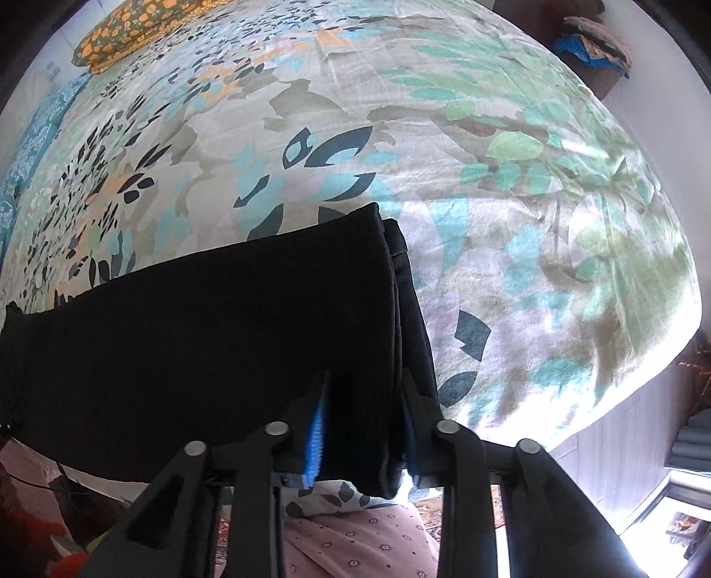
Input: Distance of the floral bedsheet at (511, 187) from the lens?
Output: roughly 0.159 m
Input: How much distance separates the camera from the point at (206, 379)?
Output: roughly 0.135 m
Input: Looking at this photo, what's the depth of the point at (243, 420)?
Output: roughly 0.128 m
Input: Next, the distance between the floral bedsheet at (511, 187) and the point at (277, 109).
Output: roughly 0.211 m
